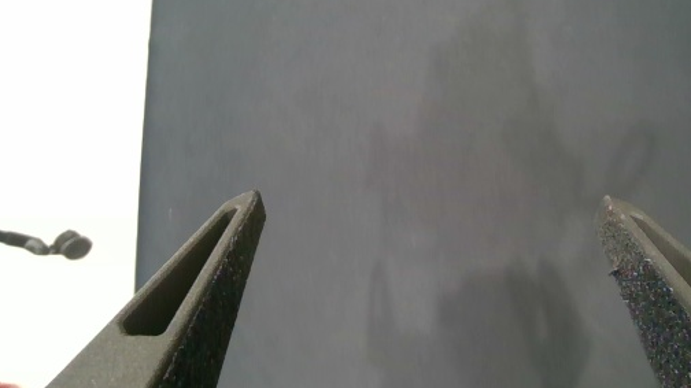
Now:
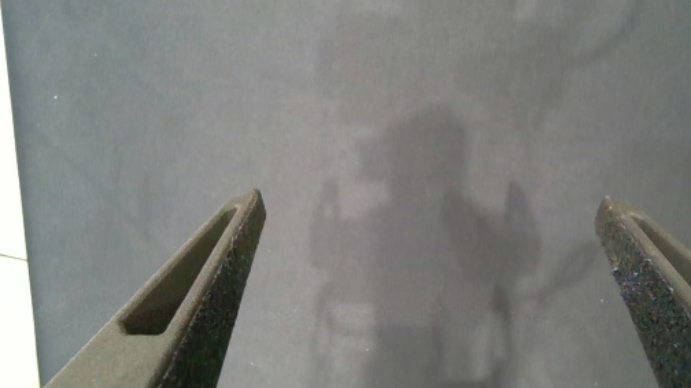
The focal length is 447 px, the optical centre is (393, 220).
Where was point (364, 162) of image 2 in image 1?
[420, 243]
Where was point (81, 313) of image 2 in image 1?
out of view
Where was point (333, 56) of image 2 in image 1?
[387, 158]
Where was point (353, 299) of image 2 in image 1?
[419, 378]
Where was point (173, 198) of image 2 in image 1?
[255, 291]
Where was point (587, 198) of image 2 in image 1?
hidden
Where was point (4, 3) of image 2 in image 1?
[143, 152]
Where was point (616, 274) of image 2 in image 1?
on the gripper
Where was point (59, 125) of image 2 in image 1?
[169, 238]
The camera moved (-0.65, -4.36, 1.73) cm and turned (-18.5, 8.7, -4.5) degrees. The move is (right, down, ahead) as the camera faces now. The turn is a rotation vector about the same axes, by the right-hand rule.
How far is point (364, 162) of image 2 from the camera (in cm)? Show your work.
Match in image 1: (420, 243)
Lens distortion: small
Corrected for the turn = (420, 243) rotated by (18.5, -8.7, 4.5) degrees = (355, 95)
Shift in y = 95 - 162 = -67 px
Pixels from centre = 95 - 220 = -125 px
Depth = (focal length * move down - pixels from centre * move ahead) / shift = (447 * (-4.36) - (-125) * 1.73) / (-67) = (-1948.92 - (-216.25)) / (-67) = -1732.67 / (-67) = 25.9 cm
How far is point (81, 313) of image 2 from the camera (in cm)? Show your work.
Match in image 1: out of view, so can't triangulate
Estimated depth ≈ 28.3 cm
